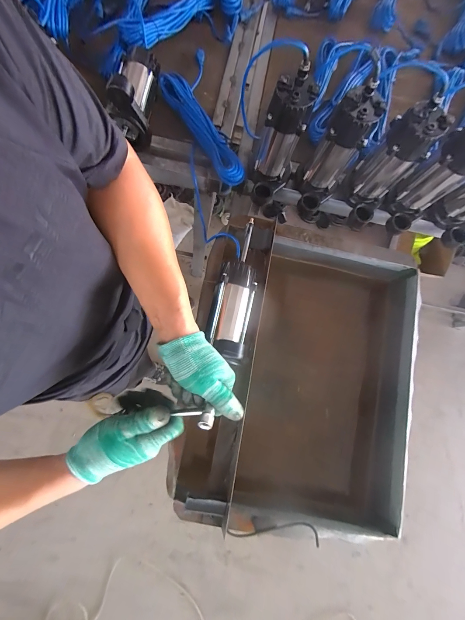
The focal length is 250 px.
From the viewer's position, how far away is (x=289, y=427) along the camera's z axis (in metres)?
0.808

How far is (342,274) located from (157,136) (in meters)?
0.706

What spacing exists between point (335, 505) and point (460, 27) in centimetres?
146.6

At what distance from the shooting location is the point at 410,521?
1312 mm

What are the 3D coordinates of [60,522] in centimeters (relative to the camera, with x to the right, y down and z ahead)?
(-82.9, 102.2, 108.2)

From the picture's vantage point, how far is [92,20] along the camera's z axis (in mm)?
741

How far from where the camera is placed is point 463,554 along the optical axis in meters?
1.273

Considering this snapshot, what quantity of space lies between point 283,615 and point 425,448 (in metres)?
1.081

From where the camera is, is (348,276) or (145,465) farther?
(145,465)

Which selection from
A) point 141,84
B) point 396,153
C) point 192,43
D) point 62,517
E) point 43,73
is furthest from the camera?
point 62,517

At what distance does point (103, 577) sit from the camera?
41.53 inches

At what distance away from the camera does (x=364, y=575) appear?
3.964 feet

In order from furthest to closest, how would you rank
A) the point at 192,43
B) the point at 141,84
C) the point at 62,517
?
the point at 62,517 > the point at 192,43 > the point at 141,84

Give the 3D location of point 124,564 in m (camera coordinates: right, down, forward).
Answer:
(-0.513, 1.202, 1.073)

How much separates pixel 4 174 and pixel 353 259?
78.6cm

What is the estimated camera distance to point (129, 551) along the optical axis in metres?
1.094

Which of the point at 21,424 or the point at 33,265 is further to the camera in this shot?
the point at 21,424

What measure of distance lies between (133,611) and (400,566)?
1282 millimetres

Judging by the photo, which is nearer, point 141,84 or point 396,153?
point 396,153

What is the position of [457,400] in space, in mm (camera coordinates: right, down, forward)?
(1257, 532, 1506)

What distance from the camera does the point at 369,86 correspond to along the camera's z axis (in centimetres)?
54.8

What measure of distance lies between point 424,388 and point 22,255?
74.10 inches

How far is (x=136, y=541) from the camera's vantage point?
43.98 inches
